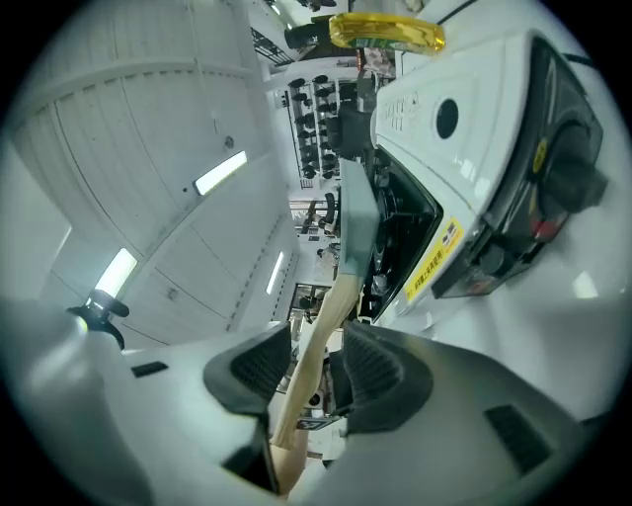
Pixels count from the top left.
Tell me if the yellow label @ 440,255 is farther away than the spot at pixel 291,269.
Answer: no
